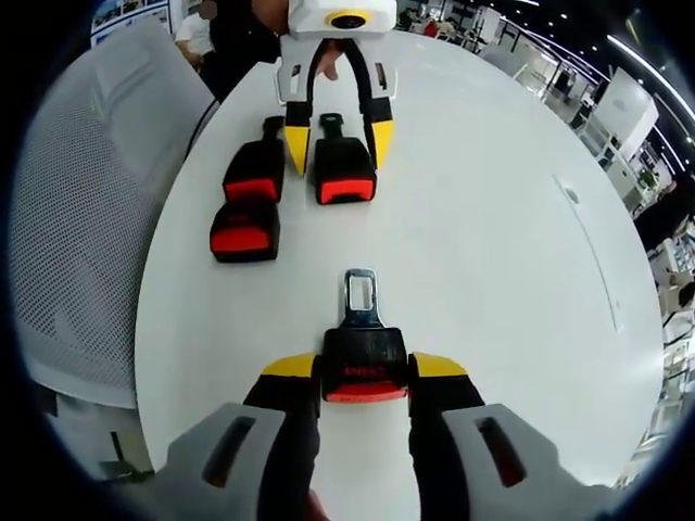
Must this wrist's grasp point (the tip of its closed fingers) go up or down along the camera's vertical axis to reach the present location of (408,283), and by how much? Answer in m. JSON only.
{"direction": "up", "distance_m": 0.044}

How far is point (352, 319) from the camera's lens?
0.475 ft

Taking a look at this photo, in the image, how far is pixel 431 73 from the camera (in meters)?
0.395

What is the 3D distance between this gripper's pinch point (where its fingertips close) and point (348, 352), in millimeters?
17

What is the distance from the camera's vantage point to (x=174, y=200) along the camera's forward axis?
18.2 cm

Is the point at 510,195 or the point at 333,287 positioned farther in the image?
the point at 510,195

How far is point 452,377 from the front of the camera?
0.078 metres

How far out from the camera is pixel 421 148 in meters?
0.251

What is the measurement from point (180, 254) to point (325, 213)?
134 millimetres

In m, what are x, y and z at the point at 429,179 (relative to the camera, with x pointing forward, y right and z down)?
(0.226, 0.080, -0.087)

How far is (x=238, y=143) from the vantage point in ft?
0.744

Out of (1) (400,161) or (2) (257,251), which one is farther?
(1) (400,161)

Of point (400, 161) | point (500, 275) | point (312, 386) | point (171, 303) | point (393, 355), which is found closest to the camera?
point (312, 386)

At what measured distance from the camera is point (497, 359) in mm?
148

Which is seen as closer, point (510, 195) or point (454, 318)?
point (454, 318)

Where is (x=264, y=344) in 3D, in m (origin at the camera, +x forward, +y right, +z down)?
(0.137, -0.060, 0.056)

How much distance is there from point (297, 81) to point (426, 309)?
20.6 centimetres

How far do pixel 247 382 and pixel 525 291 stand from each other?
0.250 metres

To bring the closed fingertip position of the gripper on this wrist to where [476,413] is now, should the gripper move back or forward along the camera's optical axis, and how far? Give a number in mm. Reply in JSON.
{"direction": "back", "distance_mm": 71}

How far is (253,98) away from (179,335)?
0.365 m

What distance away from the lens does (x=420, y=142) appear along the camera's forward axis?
25.5 cm

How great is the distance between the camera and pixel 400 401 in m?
0.130

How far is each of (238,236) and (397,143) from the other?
208mm

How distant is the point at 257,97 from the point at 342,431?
1.460 ft

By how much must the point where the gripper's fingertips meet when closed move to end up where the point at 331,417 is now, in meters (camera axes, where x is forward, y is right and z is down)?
(-0.004, -0.019, 0.038)

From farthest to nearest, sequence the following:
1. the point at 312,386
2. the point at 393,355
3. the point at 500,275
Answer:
the point at 500,275
the point at 393,355
the point at 312,386

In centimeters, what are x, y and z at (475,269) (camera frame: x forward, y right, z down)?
(18.3, 10.5, 0.8)
